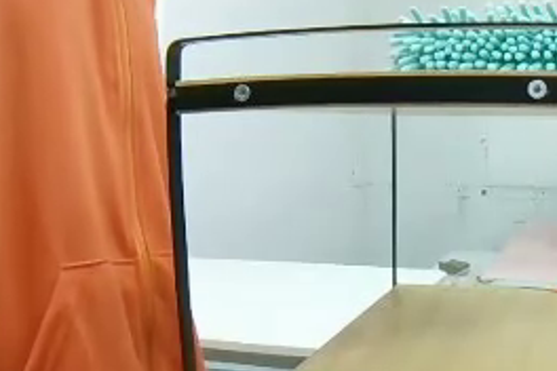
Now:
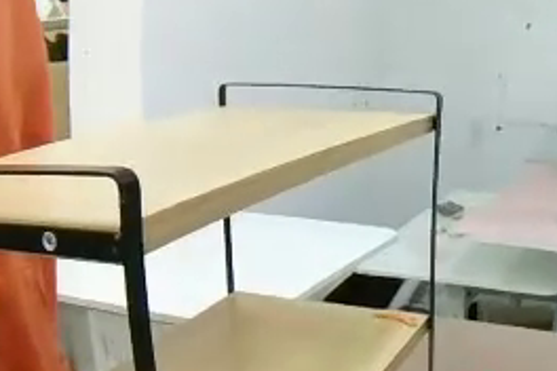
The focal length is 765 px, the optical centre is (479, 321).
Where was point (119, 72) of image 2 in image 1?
hidden
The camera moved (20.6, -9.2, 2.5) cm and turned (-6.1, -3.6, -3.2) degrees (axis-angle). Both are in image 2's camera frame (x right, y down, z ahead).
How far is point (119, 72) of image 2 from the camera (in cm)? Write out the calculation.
In image 1: hidden, so can't triangulate
Estimated depth ~ 181.5 cm
